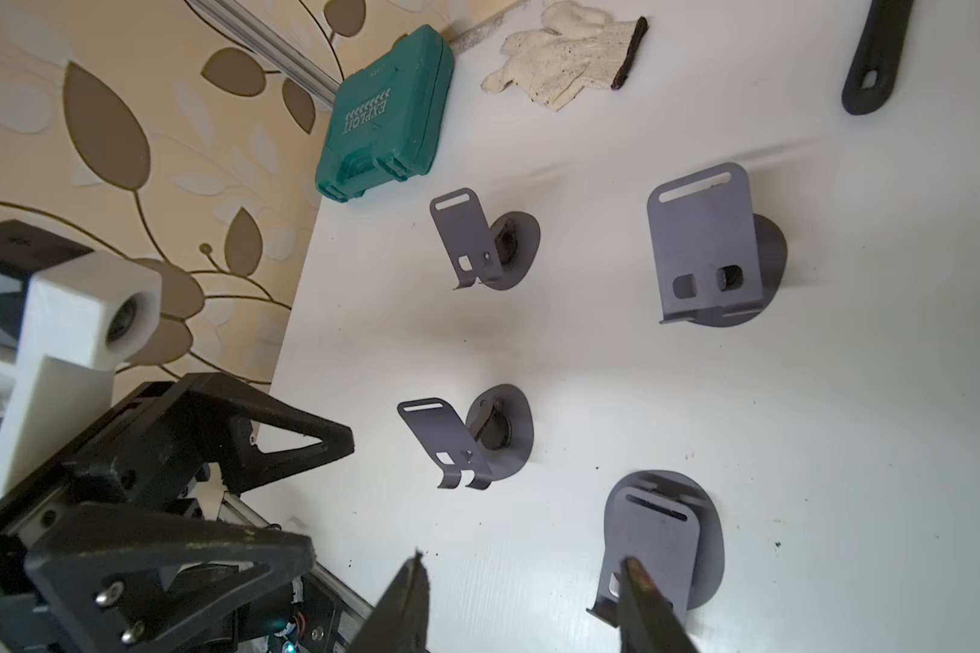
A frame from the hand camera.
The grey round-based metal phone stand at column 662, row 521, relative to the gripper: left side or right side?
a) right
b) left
a

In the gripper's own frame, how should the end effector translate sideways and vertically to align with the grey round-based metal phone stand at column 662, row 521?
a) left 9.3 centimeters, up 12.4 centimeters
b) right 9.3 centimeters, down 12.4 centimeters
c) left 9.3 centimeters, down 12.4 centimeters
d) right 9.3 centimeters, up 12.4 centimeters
b

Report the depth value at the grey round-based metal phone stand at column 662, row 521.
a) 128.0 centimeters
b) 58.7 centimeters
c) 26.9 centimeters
c

